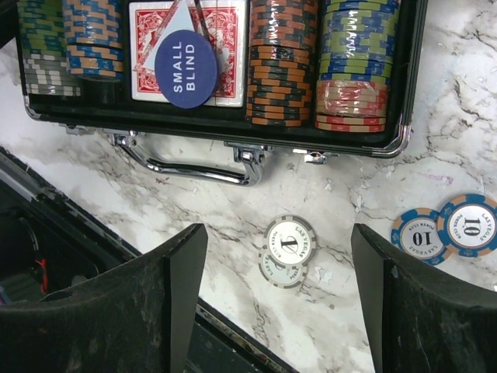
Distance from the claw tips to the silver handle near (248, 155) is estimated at 8.1 cm.
